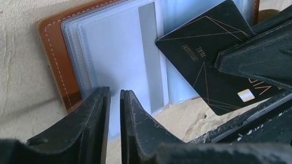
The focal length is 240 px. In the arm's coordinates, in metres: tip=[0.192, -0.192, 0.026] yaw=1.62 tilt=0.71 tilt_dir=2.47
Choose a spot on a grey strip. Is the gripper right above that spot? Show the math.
Grey strip: pixel (149, 46)
Spot straight below the gripper: (100, 81)
Error right in the image ≈ 0.029 m
Error up in the image ≈ 0.024 m
Image right, in the arm's axes = (cos(yaw), sin(yaw)) = (cos(1.62), sin(1.62)) = (-0.049, 0.999)
Image up, in the arm's axes = (-sin(yaw), cos(yaw)) = (-0.999, -0.049)
Move = error right * image right + error up * image up = 0.029 * (-0.049, 0.999) + 0.024 * (-0.999, -0.049) = (-0.025, 0.028) m
New position = tip + move = (0.192, -0.192) + (-0.025, 0.028) = (0.167, -0.164) m
Length of the move = sqrt((-0.025)^2 + 0.028^2) = 0.038 m
Lined up (within 0.02 m)? 0.038 >= 0.02, so no
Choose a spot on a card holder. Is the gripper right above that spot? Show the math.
Card holder: pixel (54, 49)
Spot straight below the gripper: (100, 81)
Error right in the image ≈ -0.032 m
Error up in the image ≈ 0.031 m
Image right, in the arm's axes = (cos(yaw), sin(yaw)) = (cos(1.62), sin(1.62)) = (-0.049, 0.999)
Image up, in the arm's axes = (-sin(yaw), cos(yaw)) = (-0.999, -0.049)
Move = error right * image right + error up * image up = -0.032 * (-0.049, 0.999) + 0.031 * (-0.999, -0.049) = (-0.029, -0.033) m
New position = tip + move = (0.192, -0.192) + (-0.029, -0.033) = (0.163, -0.225) m
Length of the move = sqrt((-0.029)^2 + (-0.033)^2) = 0.044 m
Lined up (within 0.02 m)? 0.044 >= 0.02, so no
